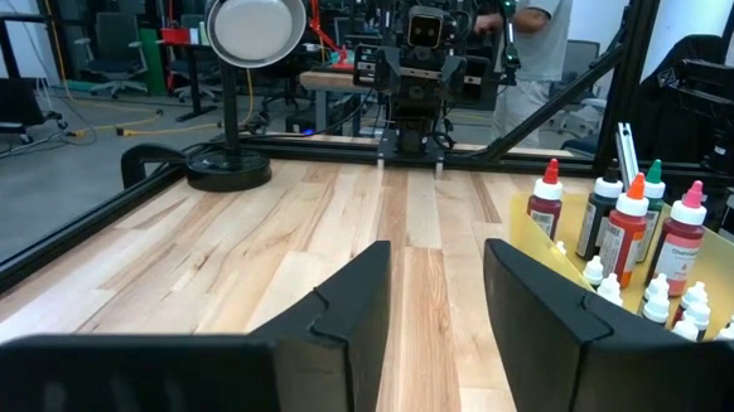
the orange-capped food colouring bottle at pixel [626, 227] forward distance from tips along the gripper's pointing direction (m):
0.274
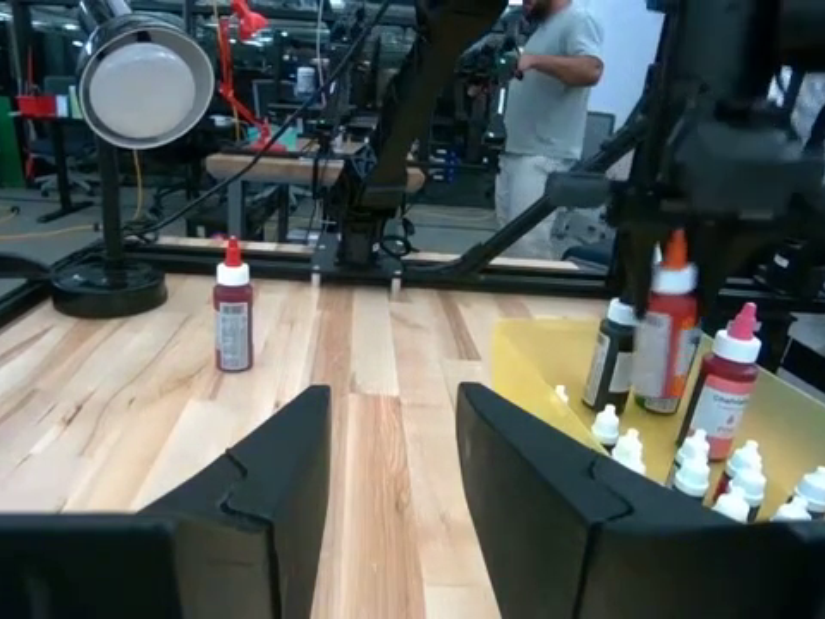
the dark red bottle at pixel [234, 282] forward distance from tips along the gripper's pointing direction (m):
0.363
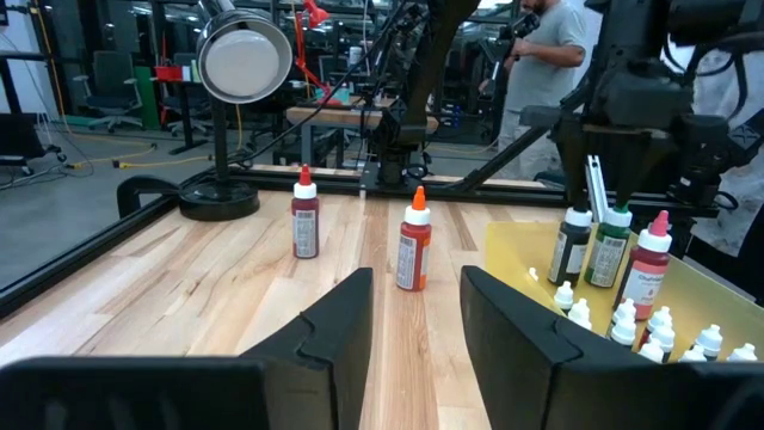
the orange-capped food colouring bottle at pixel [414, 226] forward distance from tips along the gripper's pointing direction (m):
0.297
